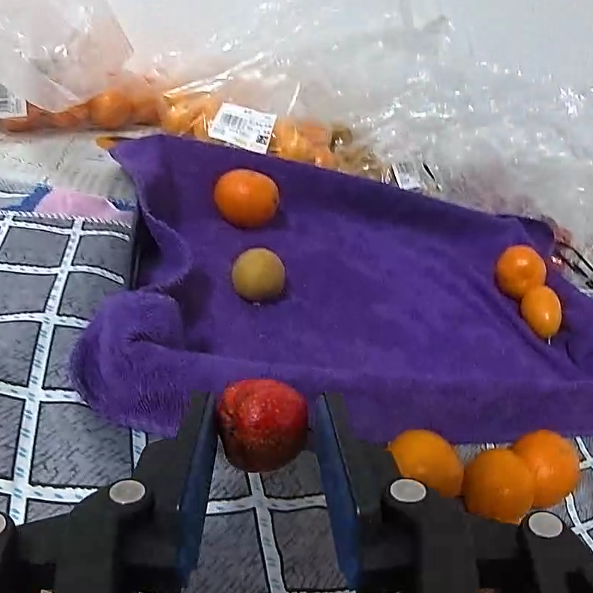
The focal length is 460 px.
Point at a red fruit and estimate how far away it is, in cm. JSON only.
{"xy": [263, 423], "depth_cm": 10.7}
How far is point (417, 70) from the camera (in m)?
0.407
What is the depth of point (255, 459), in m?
0.108
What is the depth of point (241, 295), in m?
0.231
